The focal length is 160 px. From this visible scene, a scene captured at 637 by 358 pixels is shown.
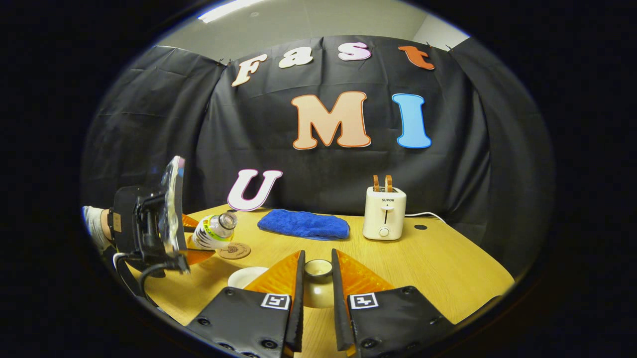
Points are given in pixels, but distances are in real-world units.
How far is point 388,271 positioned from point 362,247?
143 mm

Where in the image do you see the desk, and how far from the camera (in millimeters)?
[438, 263], 266 millimeters

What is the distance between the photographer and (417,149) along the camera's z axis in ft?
1.996

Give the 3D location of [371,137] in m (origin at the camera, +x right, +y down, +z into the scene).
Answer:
(0.239, -0.246, 0.684)

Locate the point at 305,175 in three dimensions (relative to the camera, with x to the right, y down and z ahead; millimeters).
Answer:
(-74, -51, 823)

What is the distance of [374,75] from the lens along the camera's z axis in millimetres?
624

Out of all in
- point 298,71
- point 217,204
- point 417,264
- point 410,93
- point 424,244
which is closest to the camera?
point 417,264

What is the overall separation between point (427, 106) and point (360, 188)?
59.4 centimetres

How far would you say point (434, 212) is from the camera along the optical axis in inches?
23.93

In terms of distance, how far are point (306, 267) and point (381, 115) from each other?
29.95 inches

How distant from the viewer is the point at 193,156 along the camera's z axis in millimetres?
999

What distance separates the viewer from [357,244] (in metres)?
0.444

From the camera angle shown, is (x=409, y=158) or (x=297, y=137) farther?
(x=297, y=137)

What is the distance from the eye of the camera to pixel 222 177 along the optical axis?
1.001 m

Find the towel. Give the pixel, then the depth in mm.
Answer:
(303,224), 554 mm

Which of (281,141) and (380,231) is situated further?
(281,141)

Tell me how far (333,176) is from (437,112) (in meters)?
0.662

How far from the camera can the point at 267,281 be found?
0.278ft

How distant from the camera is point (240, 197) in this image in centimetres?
85.2
